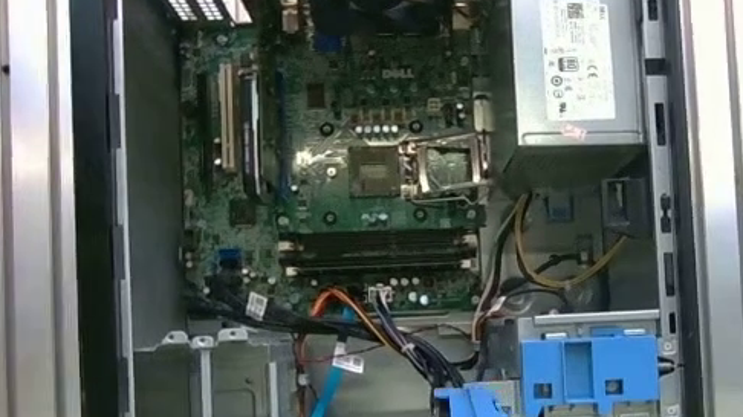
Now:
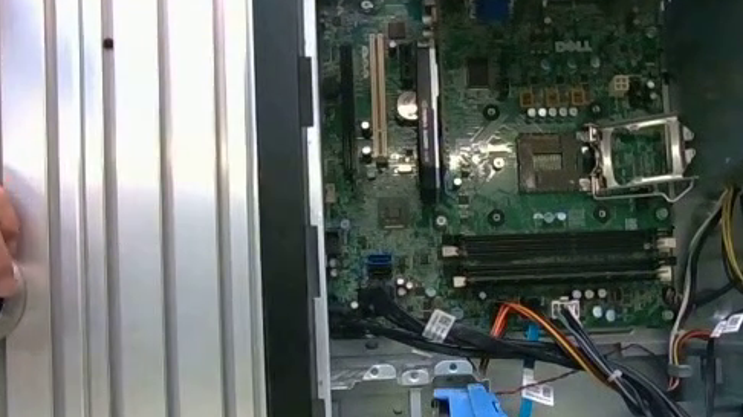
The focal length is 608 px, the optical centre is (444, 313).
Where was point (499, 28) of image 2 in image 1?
[334, 58]
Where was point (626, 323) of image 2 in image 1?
[439, 306]
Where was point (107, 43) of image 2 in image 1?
[5, 69]
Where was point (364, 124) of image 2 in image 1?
[216, 139]
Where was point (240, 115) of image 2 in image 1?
hidden
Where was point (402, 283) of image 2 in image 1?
[247, 272]
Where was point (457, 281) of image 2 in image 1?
[289, 271]
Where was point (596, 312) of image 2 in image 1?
[412, 297]
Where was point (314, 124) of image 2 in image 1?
[121, 147]
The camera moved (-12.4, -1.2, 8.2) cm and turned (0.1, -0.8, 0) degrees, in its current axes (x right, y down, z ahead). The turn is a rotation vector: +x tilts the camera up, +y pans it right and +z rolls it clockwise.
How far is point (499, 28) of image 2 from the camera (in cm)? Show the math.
Same point in image 1: (334, 58)
Lens distortion: small
Corrected for the turn = (334, 58) rotated by (-0.1, 0.8, 0) degrees = (343, 60)
Shift in x = 343 - 499 = -156 px
Pixels from centre = 343 - 444 = -101 px
Depth = (focal length * move right - pixels from centre * move ahead) / shift = (608 * (-12.4) - (-101) * 8.2) / (-156) = (-7539.2 - (-828.2)) / (-156) = -6711 / (-156) = 43.0 cm
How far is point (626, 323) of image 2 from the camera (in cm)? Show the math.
Same point in image 1: (439, 306)
Lens distortion: small
Corrected for the turn = (439, 306) rotated by (-0.1, 0.8, 0) degrees = (447, 307)
Shift in x = 447 - 626 = -179 px
Pixels from centre = 447 - 444 = 3 px
Depth = (focal length * move right - pixels from centre * move ahead) / shift = (608 * (-12.4) - 3 * 8.2) / (-179) = (-7539.2 - 24.6) / (-179) = -7563.8 / (-179) = 42.3 cm
